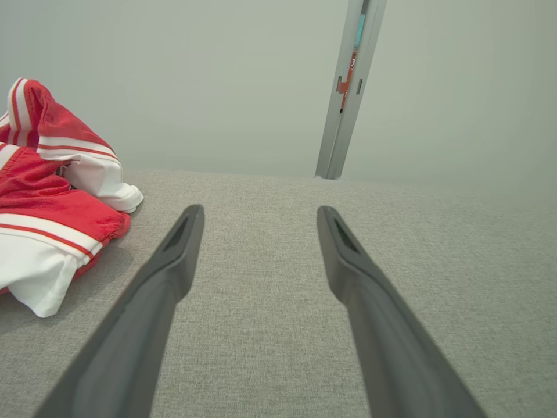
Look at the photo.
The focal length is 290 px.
**Distance from camera: which is greater, the surface at column 337, row 106 or the surface at column 200, row 60?**
The surface at column 337, row 106.

**Could you check which is nearer to the camera, the surface at column 232, row 349 or the surface at column 501, row 152?**
The surface at column 232, row 349.

**Using depth, how far is the surface at column 200, row 60 from the surface at column 87, row 98? [mm]**
294 mm.

**What's the extra depth of the surface at column 87, row 98 beyond the surface at column 444, row 324? [mm]**
377 mm.

**the depth at the surface at column 295, row 398? [mm]**
189 mm.

**How far is the surface at column 337, row 106 located from the surface at column 501, row 152? [mm]**
483 mm.

**Estimate the distance that separates the surface at column 444, row 324 and the surface at column 295, row 398. [mm]**
143 mm.

